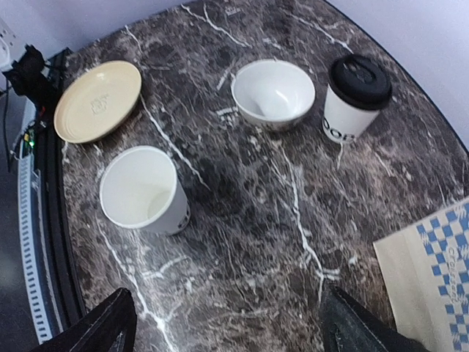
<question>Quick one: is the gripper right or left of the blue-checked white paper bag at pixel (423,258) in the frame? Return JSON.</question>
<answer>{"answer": "left"}</answer>
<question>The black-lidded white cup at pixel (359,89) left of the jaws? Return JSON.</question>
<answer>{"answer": false}</answer>
